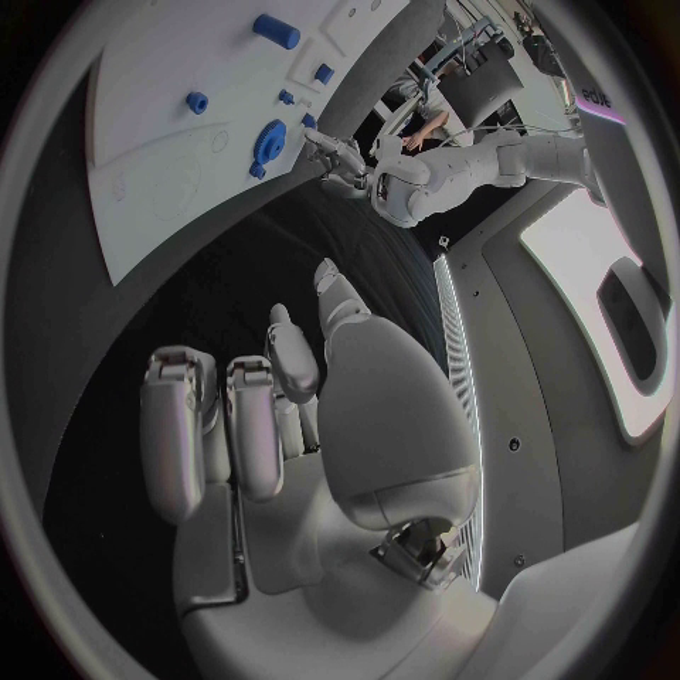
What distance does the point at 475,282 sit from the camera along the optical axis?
182.2 centimetres

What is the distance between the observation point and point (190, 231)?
20.7cm

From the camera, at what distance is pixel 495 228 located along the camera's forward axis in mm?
1913

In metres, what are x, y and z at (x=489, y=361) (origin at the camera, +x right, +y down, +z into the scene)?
(1.267, 0.143, 1.258)

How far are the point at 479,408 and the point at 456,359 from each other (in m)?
0.495

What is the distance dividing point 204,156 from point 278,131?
115 mm

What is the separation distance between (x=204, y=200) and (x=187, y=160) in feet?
0.229

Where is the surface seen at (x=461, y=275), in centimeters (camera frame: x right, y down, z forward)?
(162.9, -66.8, 209.4)

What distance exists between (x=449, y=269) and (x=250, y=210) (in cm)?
276.0

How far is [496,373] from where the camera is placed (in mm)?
1159

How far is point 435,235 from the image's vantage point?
8.230 feet

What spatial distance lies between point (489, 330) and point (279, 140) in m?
1.900

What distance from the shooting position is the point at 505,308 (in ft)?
4.404

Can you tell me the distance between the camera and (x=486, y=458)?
3.003ft

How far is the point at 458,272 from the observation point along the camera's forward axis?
2169mm

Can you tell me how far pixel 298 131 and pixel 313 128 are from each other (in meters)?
0.031

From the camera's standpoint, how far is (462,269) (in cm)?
212.2

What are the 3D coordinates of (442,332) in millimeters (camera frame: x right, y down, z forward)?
(1187, -71, 1903)
